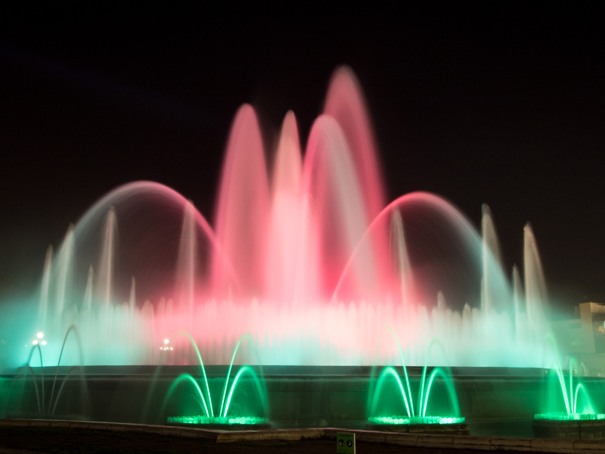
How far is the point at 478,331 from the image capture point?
4200 cm

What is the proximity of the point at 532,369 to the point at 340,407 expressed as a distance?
899cm

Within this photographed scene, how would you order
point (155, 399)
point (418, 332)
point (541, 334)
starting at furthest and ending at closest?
point (541, 334) → point (418, 332) → point (155, 399)

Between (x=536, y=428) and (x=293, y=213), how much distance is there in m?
16.4

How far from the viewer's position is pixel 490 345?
42.3 m

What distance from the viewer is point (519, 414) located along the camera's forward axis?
2104 centimetres

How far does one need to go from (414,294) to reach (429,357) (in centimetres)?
599

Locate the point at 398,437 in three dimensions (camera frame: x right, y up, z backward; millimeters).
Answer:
(1773, -3895, -12261)

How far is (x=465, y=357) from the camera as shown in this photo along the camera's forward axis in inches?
1548

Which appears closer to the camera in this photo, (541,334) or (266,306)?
(266,306)

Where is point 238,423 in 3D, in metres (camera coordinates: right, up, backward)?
(-1.62, -4.94, -16.64)

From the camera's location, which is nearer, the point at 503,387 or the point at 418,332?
the point at 503,387

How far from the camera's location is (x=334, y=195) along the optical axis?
3261cm

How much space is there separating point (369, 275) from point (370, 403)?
1472 cm

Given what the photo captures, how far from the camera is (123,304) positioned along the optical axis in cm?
3926

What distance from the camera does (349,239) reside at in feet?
107

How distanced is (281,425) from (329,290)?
14.2 m

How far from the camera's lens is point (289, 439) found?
508 inches

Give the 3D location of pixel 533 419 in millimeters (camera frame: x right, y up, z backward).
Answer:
(6743, -5636, -19451)

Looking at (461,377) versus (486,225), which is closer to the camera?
(461,377)

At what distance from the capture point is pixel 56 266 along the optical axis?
144 ft

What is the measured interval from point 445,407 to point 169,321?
61.0 feet

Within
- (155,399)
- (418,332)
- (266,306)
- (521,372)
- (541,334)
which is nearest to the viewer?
(155,399)
